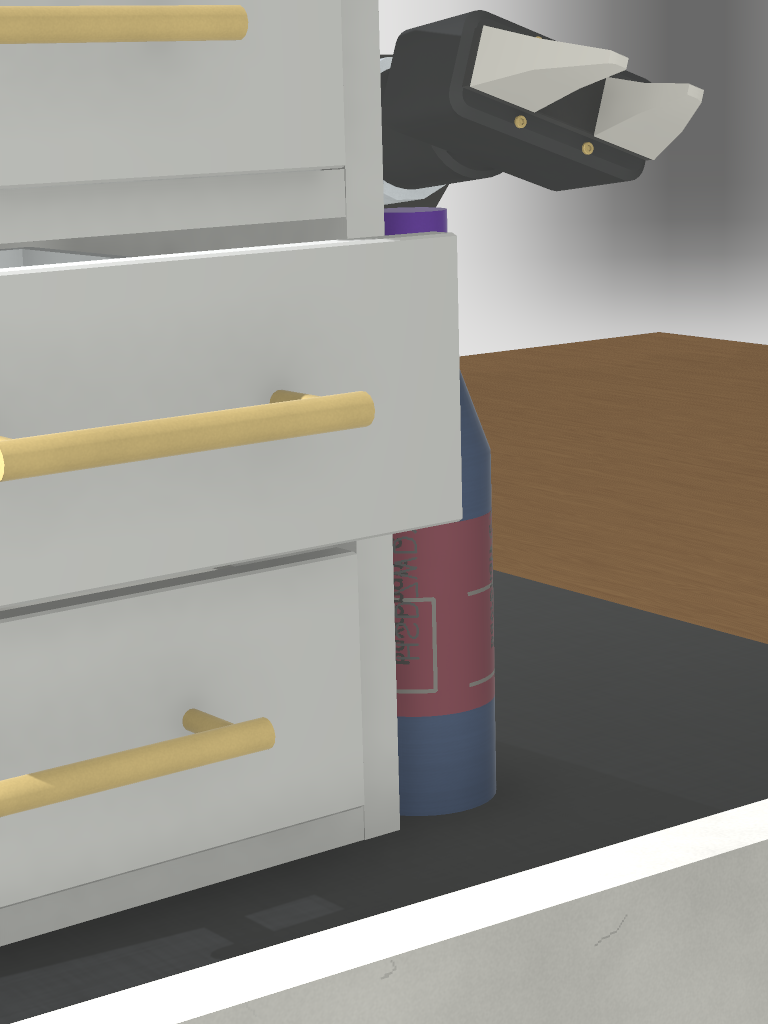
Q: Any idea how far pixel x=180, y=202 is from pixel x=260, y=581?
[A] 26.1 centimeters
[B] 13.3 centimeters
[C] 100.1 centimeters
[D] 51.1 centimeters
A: [B]
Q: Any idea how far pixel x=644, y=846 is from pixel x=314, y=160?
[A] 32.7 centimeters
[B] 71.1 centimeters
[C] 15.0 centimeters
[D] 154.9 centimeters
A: [A]
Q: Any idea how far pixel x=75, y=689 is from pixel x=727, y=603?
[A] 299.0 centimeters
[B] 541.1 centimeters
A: [A]
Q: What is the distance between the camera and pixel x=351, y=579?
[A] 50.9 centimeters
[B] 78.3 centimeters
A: [B]
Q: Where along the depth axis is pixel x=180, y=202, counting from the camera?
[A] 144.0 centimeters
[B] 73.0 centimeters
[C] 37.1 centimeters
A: [B]
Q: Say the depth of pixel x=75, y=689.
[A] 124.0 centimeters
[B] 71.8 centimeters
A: [B]
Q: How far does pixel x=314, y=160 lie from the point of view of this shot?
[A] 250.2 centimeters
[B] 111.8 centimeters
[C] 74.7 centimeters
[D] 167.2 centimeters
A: [C]
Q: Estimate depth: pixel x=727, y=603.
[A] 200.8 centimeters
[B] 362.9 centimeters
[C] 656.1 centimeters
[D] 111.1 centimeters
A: [B]
